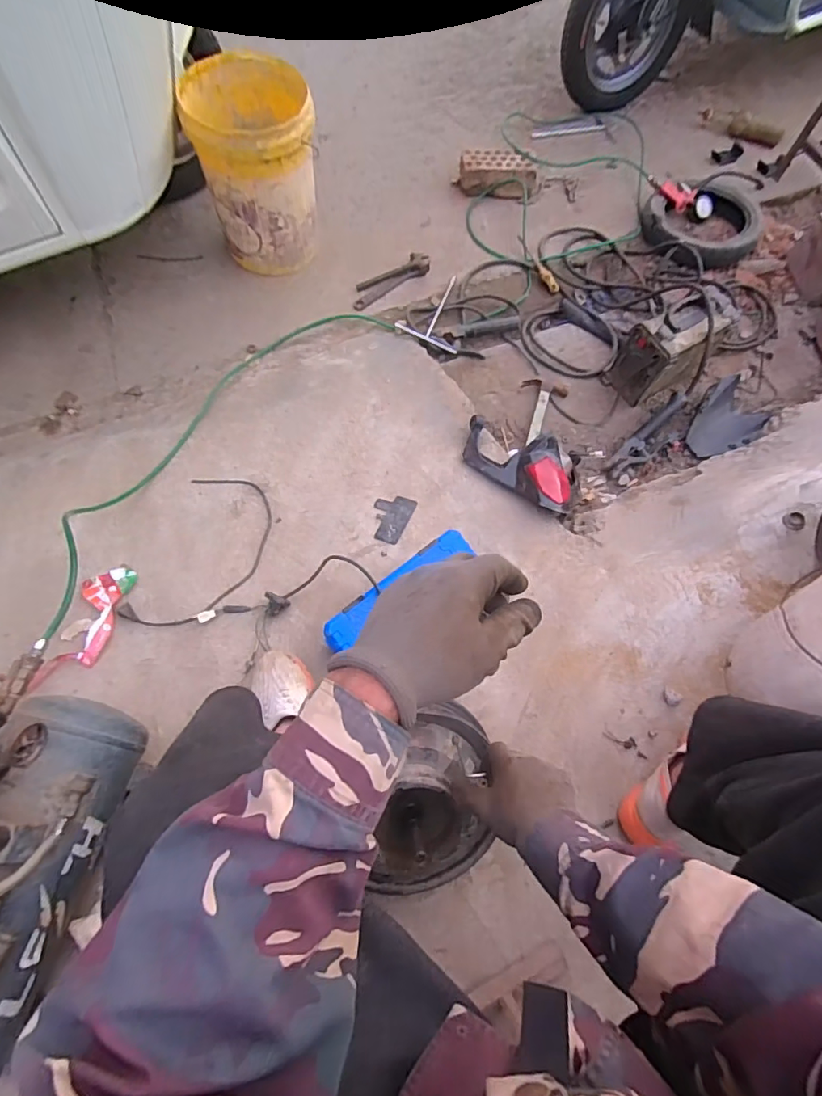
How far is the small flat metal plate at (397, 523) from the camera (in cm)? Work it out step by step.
Edge pixels: (395, 497), (395, 544)
Physical size parallel to the image plane ≈ 10.0 cm
Size in pixels = 544 - 497 = 47 px
Focal length ≈ 510 px
Distance from the camera = focal length * physical size / size in pixels = 510 * 10.0 / 47 = 108.5 cm
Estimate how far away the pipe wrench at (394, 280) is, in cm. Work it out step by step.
Edge pixels: (353, 303), (430, 259)
Physical size parallel to the image plane ≈ 25.9 cm
Size in pixels = sqrt((430 - 353)^2 + (303 - 259)^2) = 89 px
Distance from the camera = focal length * physical size / size in pixels = 510 * 25.9 / 89 = 148.4 cm
